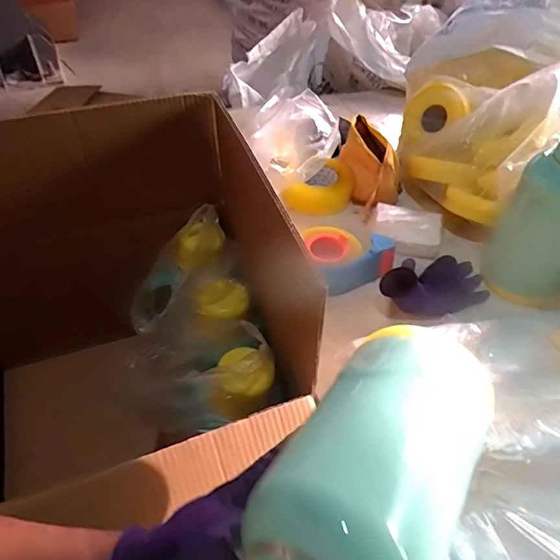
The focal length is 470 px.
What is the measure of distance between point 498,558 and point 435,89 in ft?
2.694

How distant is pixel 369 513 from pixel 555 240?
1.857 feet

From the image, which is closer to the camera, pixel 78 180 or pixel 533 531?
pixel 533 531

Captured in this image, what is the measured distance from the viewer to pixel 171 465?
549 millimetres

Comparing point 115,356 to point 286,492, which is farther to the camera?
point 115,356

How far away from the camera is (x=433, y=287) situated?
29.69 inches

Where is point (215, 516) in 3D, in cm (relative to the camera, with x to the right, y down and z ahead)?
(-4.9, 17.8, 35.6)

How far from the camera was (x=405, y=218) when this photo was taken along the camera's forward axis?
82.4 centimetres

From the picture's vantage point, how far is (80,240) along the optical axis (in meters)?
0.823

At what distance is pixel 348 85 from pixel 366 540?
1275 millimetres

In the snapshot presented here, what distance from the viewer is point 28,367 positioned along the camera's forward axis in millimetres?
957

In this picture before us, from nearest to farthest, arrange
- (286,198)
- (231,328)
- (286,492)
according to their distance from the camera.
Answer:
(286,492), (231,328), (286,198)

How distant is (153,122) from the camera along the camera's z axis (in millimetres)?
706

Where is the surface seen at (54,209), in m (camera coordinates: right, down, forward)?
(-0.373, -0.116, 0.782)

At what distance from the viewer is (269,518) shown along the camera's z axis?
301mm

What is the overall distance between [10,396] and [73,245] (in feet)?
1.162

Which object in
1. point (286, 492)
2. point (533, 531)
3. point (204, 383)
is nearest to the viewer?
point (286, 492)

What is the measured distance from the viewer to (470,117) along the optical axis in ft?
2.817

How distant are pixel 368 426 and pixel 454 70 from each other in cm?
88.8

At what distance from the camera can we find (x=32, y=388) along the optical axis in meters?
0.952

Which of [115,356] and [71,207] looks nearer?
[71,207]

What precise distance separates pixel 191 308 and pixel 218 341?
0.076 m

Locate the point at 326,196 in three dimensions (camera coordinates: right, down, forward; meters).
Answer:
(0.091, -0.161, 0.912)
